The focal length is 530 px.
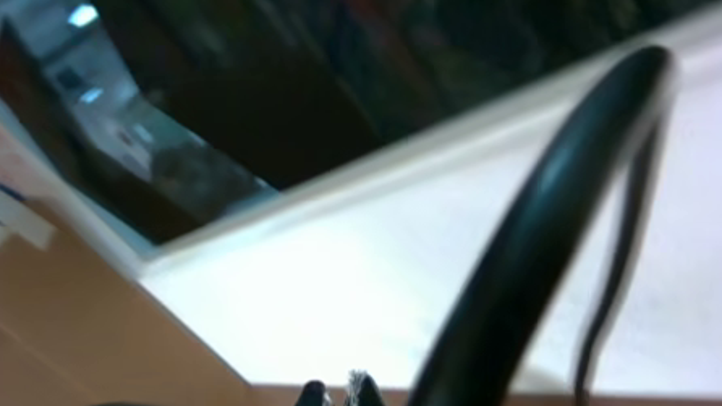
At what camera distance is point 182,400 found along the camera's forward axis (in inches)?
41.68

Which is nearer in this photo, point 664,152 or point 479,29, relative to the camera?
point 664,152

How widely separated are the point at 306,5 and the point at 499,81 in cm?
25.9

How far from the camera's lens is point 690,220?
442 millimetres

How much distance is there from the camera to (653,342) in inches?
21.39

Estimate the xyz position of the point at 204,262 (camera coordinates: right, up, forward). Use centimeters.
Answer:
(-27.0, -10.3, 88.5)

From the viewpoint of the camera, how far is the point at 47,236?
956 millimetres

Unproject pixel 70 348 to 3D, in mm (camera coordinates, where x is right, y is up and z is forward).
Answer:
(-547, -273, 936)

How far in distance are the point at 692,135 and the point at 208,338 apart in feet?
3.204

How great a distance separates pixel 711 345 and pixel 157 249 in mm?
924

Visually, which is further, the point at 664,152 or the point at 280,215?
the point at 280,215

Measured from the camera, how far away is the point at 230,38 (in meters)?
0.757

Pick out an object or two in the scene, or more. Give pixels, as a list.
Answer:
- thick black arm wire (523, 266)

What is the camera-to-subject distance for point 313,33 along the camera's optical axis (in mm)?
697

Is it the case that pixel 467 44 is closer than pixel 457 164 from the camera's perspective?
No

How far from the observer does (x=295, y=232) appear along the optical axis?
705mm

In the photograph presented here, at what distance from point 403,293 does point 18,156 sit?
30.72 inches

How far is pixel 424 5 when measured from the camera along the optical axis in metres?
0.613
